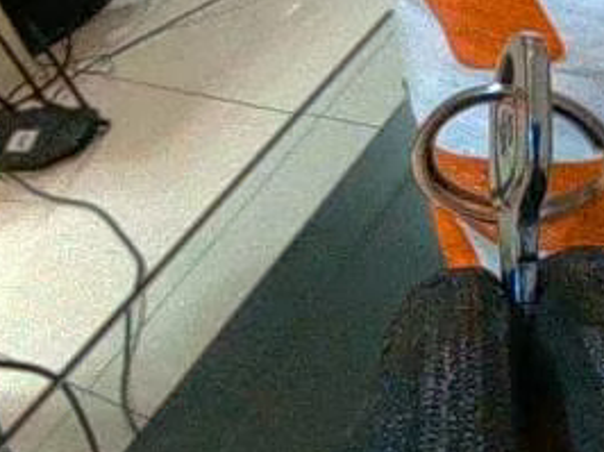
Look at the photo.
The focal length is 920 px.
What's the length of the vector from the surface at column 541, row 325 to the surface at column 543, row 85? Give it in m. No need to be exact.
0.03
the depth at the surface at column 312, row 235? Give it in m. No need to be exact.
0.43
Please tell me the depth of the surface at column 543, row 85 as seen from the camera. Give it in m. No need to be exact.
0.10
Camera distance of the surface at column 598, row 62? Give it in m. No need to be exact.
0.22
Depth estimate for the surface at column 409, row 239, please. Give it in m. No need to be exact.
0.40
